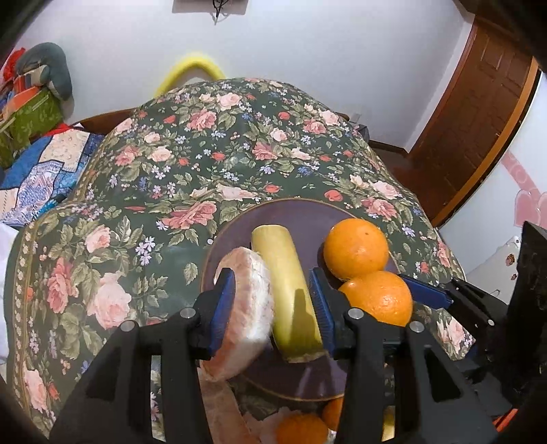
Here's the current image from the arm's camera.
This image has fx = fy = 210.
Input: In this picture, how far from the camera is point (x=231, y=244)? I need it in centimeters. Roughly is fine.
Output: Point (x=231, y=244) sits about 18 centimeters away.
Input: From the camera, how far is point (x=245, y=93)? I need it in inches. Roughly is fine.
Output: The camera is 16 inches from point (x=245, y=93).
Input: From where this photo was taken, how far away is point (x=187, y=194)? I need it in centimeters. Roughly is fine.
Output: Its depth is about 28 centimeters.
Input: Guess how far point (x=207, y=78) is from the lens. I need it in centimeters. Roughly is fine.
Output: Depth: 100 centimeters.
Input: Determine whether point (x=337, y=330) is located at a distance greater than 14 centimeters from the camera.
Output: no
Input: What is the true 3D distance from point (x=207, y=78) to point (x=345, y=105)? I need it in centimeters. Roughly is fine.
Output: They're about 104 centimeters apart.
